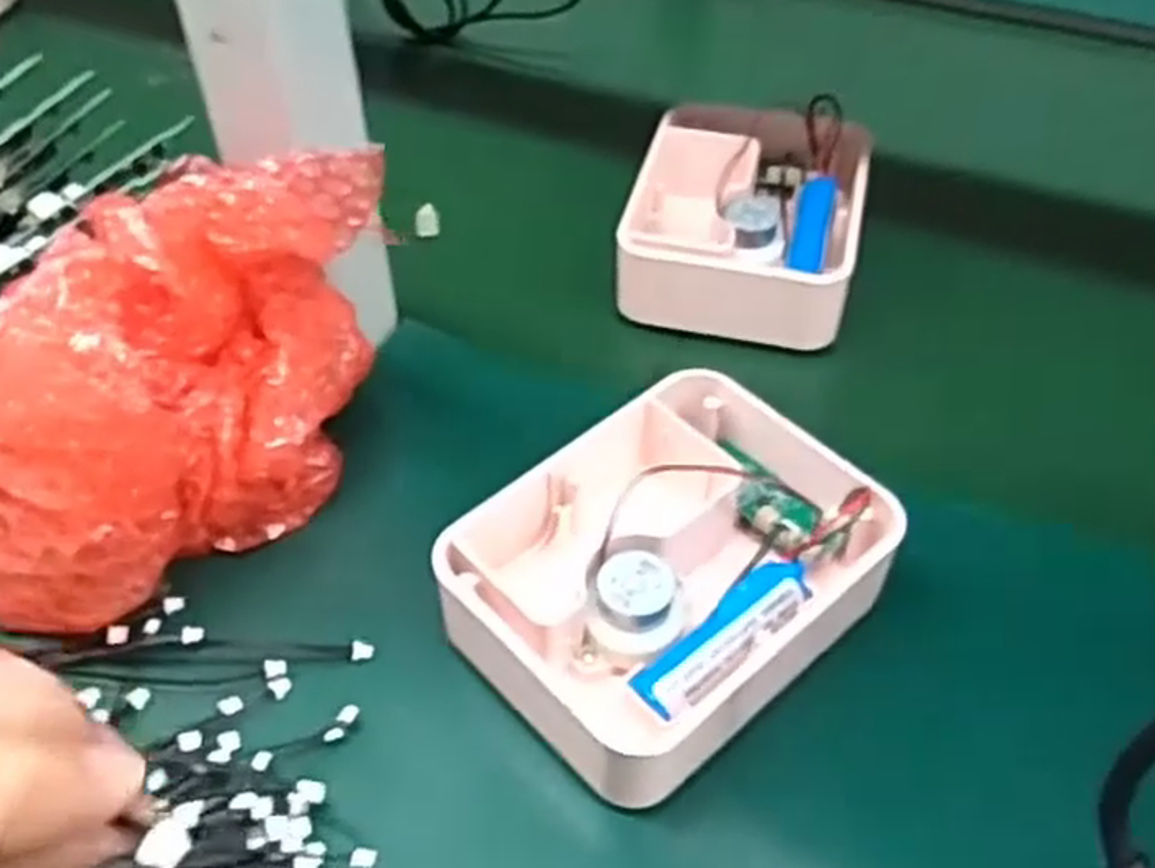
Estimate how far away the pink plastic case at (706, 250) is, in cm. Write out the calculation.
Endpoints: (615, 231), (861, 231)
Real size ≈ 11.2 cm
Size in the image = 861 − 615 = 246 px
Focal length ≈ 1130 px
Depth = focal length × real size ÷ size in the image = 1130 × 11.2 ÷ 246 = 51.4 cm
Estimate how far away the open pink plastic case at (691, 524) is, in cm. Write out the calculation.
Endpoints: (514, 710), (811, 434)
Real size ≈ 13.3 cm
Size in the image = √((811 − 514)² + (710 − 434)²) = 405 px
Depth = focal length × real size ÷ size in the image = 1130 × 13.3 ÷ 405 = 37.1 cm
